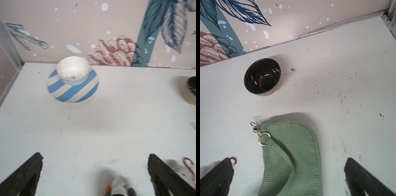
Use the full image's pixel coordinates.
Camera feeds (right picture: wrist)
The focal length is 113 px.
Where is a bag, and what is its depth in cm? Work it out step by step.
Position in the image: (294, 156)
Edge pixels: (263, 161), (320, 161)
Size in pixels = 320 - 263 = 57 px
True size ~ 14.4 cm
Distance from the camera = focal length * true size / size in pixels = 113 * 14.4 / 57 = 28.5 cm
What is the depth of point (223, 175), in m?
0.083
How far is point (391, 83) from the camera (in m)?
0.296
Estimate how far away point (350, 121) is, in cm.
28.5
